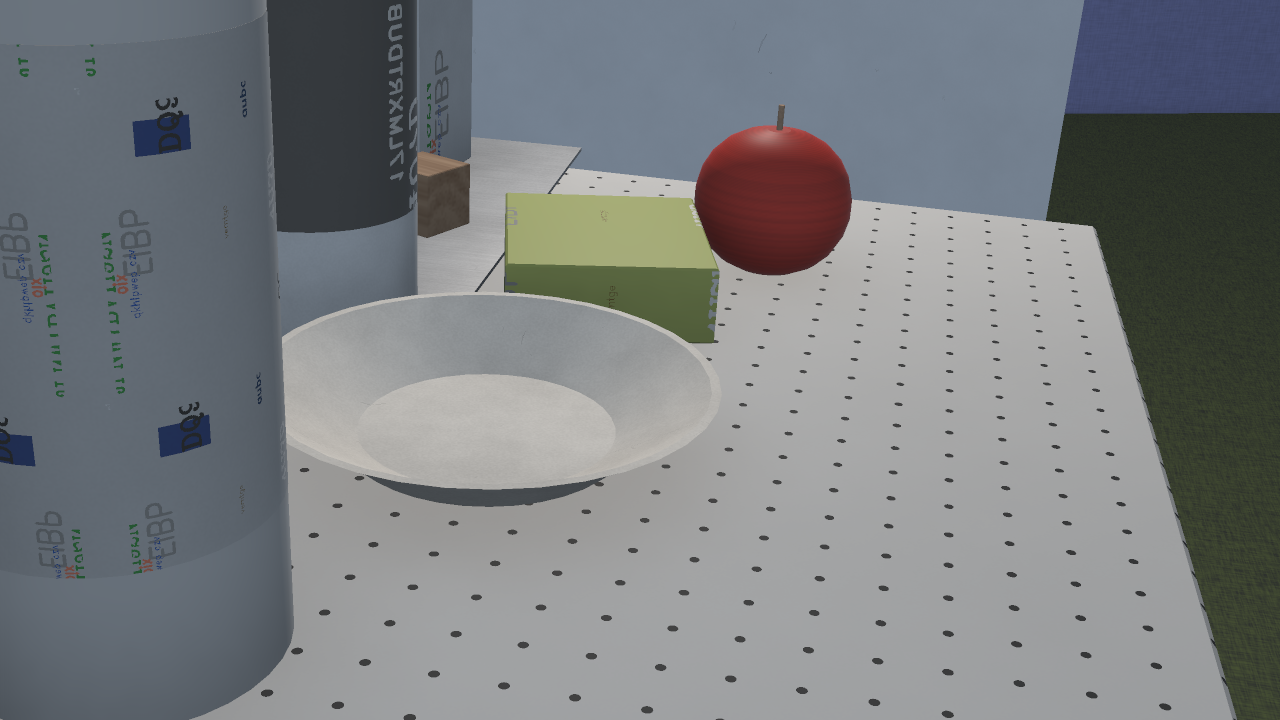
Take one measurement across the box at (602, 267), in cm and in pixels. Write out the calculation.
Real size ≈ 7.7 cm
Edge pixels: (504, 265), (719, 271)
Size in pixels = √((719 - 504)² + (271 - 265)²) = 215 px
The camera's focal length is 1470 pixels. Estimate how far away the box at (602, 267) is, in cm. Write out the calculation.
Depth = focal length × real size / size in pixels = 1470 × 7.7 / 215 = 52.6 cm
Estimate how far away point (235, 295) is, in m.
0.301
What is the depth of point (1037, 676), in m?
0.359
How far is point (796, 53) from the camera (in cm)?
101.5
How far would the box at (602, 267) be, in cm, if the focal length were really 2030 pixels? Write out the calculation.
Depth = focal length × real size / size in pixels = 2030 × 7.7 / 215 = 72.7 cm
